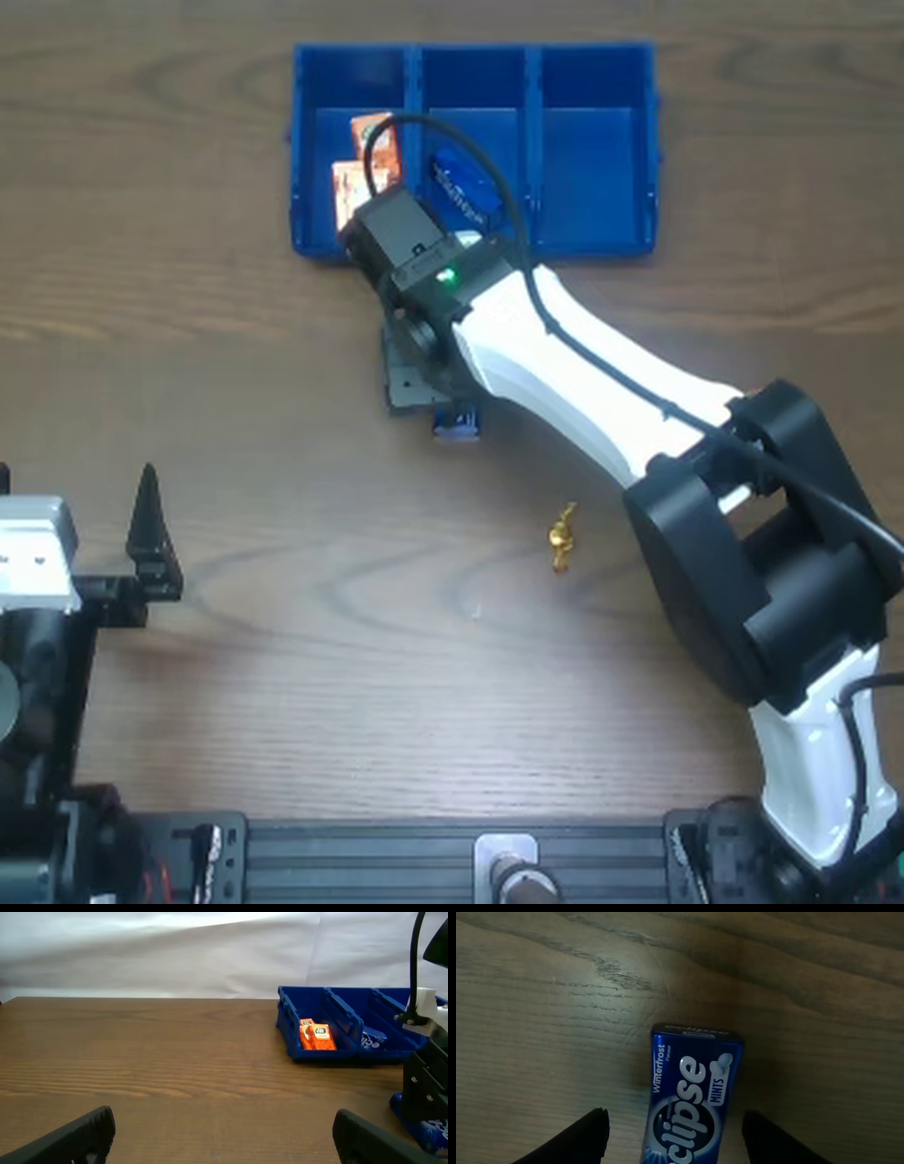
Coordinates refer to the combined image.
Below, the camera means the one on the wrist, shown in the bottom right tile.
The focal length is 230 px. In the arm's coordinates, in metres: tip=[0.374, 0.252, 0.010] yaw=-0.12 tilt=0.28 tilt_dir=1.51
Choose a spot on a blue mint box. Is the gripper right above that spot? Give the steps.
Blue mint box: at (690, 1101)
Spot straight below the gripper: (679, 1110)
Offset right in the image ~ 0.005 m
Offset up in the image ~ 0.006 m
Image right, in the arm's axes = (cos(yaw), sin(yaw)) = (cos(-0.12), sin(-0.12)) = (0.993, -0.120)
Image up, in the arm's axes = (-sin(yaw), cos(yaw)) = (0.120, 0.993)
Move = offset right * image right + offset up * image up = 0.005 * (0.993, -0.120) + 0.006 * (0.120, 0.993) = (0.006, 0.005) m
Goal = tip + move = (0.374, 0.252) + (0.006, 0.005) = (0.380, 0.257) m
Length of the move = sqrt(0.006**2 + 0.005**2) = 0.008 m
Lined up (within 0.02 m)? 0.008 < 0.02, so yes
